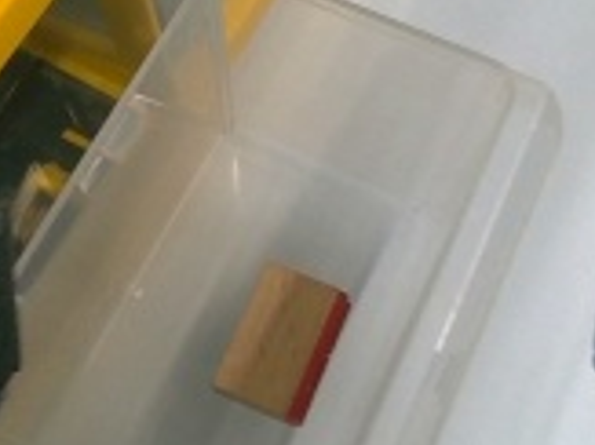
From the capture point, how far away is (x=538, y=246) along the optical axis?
0.826 ft

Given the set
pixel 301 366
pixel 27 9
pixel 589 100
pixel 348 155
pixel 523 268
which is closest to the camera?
pixel 27 9

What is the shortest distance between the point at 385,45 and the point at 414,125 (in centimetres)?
3.3

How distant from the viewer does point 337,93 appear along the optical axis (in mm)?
194

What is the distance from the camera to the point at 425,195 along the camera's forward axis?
10.09 inches

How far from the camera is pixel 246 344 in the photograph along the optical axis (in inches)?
7.95

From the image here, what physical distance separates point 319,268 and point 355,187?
0.096ft

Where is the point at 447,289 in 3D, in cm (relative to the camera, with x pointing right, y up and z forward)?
(2.5, -1.1, 13.8)

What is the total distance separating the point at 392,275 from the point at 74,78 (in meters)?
0.116

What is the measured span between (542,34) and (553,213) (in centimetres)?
6.6

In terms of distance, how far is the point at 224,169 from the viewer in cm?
26.0

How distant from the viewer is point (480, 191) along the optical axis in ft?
0.471

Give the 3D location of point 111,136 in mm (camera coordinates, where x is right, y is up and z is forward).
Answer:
(-37, 17, 155)

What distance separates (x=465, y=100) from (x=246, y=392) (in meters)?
0.088

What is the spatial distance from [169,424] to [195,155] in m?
0.079

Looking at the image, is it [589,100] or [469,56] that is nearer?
[469,56]

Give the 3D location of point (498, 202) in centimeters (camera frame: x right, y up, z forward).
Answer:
(3.5, 0.4, 14.3)

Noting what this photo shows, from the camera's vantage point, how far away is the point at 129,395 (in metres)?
0.235

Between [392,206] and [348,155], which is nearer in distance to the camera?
[348,155]

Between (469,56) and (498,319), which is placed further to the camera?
(498,319)

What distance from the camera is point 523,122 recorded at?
14.8 cm

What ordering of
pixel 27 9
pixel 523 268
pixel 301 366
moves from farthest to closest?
1. pixel 523 268
2. pixel 301 366
3. pixel 27 9

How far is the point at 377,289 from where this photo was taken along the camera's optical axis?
24.6cm
